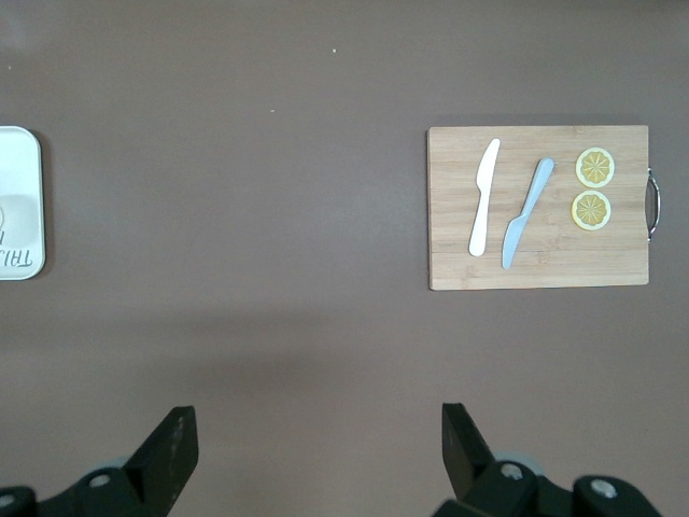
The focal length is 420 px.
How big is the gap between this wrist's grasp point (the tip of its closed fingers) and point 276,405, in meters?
0.490

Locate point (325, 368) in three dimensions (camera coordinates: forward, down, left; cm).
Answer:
(61.9, 16.1, 3.2)

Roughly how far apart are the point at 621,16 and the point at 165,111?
0.694 m

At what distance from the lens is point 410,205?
0.618 metres

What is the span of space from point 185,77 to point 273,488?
0.623 metres

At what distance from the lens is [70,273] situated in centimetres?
60.6

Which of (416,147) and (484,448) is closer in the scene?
(484,448)

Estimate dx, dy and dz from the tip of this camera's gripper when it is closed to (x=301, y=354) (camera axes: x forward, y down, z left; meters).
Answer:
(0.454, 0.080, 0.056)

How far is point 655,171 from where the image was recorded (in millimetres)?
626

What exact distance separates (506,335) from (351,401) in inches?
9.96

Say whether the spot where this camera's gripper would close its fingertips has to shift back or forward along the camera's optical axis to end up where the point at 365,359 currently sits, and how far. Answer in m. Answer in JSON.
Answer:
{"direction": "forward", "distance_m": 0.457}

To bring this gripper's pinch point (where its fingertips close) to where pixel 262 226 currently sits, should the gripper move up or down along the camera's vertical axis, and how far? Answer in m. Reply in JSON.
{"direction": "up", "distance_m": 0.109}

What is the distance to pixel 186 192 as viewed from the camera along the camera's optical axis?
1.997ft

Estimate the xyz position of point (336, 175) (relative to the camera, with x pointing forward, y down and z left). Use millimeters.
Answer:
(614, -125, 16)

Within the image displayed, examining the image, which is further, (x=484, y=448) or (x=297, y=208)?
(x=297, y=208)

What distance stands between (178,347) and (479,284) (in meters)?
0.453

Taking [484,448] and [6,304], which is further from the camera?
[6,304]

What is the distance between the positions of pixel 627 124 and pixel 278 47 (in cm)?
53.5

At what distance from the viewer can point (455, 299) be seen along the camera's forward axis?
0.622 metres

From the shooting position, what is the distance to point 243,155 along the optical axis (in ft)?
2.001

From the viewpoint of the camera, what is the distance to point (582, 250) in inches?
24.21

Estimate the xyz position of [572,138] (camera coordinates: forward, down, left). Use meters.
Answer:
(0.611, -0.180, -0.332)

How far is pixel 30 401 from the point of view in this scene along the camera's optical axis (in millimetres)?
608

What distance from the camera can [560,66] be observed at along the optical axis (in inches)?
24.39

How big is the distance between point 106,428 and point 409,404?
1.484ft
